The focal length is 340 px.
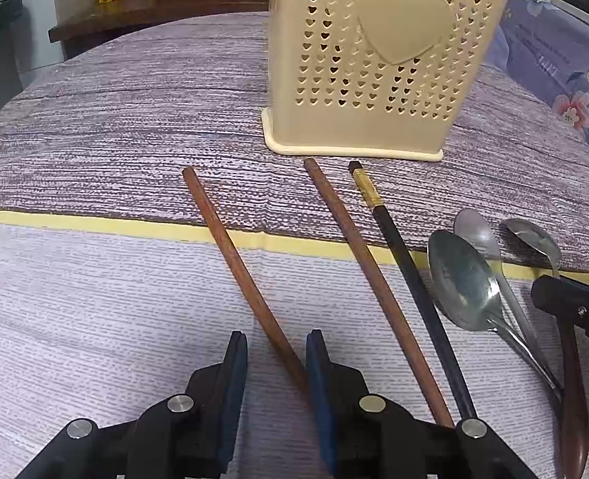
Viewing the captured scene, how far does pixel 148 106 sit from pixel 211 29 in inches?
9.70

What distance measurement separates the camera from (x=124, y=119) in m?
0.23

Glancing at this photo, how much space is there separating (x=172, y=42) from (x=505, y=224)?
16.32 inches

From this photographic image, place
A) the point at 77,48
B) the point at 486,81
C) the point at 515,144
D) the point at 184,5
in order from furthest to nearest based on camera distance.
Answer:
1. the point at 77,48
2. the point at 184,5
3. the point at 486,81
4. the point at 515,144

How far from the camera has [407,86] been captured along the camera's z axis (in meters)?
0.18

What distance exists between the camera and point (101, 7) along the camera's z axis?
62.6 centimetres

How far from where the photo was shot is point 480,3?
0.440 feet

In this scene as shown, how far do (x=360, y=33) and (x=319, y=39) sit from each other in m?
0.02

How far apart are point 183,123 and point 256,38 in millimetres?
235

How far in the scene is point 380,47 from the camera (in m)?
0.16

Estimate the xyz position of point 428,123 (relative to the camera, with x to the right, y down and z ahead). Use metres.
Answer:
(0.091, -0.078, 0.205)

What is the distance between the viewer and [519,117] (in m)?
0.34

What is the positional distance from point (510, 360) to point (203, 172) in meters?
0.20

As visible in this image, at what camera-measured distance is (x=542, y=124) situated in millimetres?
343

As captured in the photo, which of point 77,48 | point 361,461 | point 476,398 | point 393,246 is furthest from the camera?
point 77,48

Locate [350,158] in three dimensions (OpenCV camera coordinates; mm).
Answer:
(37, -53, 215)

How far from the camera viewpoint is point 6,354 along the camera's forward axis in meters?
0.10

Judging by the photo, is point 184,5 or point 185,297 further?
point 184,5

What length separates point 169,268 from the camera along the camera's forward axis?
14.6 cm

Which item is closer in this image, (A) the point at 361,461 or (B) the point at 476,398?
(A) the point at 361,461

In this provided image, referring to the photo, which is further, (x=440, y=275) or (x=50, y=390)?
(x=440, y=275)

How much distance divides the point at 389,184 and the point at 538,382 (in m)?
0.14

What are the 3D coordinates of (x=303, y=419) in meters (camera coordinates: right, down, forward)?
(0.004, 0.066, 0.111)
